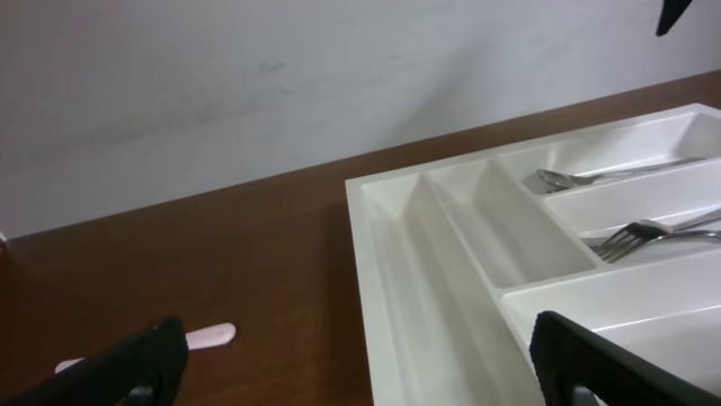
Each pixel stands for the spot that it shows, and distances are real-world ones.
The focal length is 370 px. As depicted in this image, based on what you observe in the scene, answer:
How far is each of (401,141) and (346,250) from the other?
0.289 metres

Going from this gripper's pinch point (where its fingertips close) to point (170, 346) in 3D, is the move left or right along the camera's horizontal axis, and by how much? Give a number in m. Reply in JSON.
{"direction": "left", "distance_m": 0.046}

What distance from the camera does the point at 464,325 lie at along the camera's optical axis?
11.47 inches

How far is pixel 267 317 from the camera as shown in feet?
1.131

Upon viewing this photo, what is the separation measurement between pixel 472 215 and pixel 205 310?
11.91 inches

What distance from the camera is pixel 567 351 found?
80 mm

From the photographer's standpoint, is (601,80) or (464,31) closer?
(464,31)

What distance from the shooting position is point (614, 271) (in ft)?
0.817

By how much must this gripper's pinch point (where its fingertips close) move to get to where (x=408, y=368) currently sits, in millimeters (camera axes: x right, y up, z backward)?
(35, -88, -175)

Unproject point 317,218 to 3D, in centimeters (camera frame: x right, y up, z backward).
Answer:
(-5.9, -1.8, -47.9)

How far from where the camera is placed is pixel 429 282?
34.1 centimetres

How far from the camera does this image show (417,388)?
0.256 metres

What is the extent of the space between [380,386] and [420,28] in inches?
20.19

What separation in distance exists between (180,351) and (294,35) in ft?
1.739

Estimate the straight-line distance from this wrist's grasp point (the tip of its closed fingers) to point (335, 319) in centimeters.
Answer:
24.2

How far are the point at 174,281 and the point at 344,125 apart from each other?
1.126 feet

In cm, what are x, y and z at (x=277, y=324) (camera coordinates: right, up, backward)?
(-7.7, -11.0, -33.4)

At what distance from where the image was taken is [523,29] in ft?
1.885

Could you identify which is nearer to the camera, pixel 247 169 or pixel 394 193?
pixel 394 193

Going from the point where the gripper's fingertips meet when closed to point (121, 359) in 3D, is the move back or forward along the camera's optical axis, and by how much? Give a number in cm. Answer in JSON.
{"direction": "back", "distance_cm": 2.4}

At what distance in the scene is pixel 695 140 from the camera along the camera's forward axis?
0.423 meters

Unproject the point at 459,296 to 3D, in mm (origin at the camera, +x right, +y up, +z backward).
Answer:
(83, -79, -314)

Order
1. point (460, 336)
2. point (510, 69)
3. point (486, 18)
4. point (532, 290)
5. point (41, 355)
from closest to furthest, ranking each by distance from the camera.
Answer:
point (532, 290) → point (460, 336) → point (41, 355) → point (486, 18) → point (510, 69)

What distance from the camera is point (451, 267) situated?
335 mm

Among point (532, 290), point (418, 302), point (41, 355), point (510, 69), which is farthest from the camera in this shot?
point (510, 69)

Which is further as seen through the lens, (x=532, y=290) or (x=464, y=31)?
(x=464, y=31)

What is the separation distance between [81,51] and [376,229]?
1.607 feet
